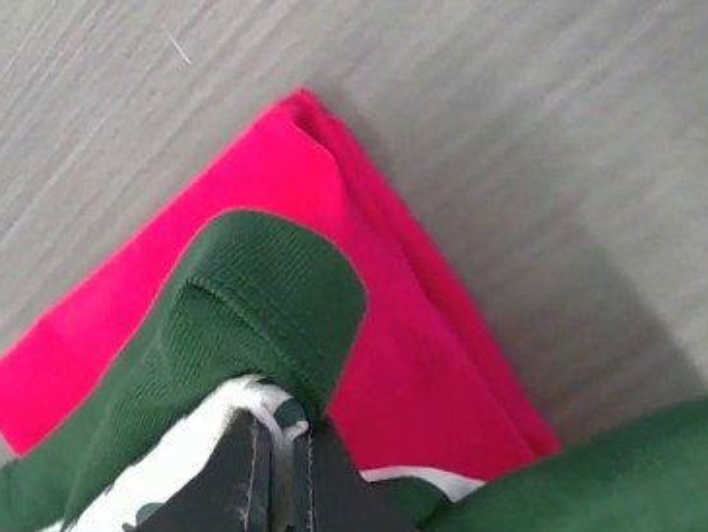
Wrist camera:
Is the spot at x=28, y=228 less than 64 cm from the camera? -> yes
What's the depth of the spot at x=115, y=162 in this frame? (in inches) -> 13.5 in
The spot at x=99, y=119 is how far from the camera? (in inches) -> 13.5 in
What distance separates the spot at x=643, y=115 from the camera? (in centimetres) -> 25.9 cm
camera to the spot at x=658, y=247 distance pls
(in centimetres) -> 25.8 cm
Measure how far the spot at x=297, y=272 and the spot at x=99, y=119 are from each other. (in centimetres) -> 24.0 cm
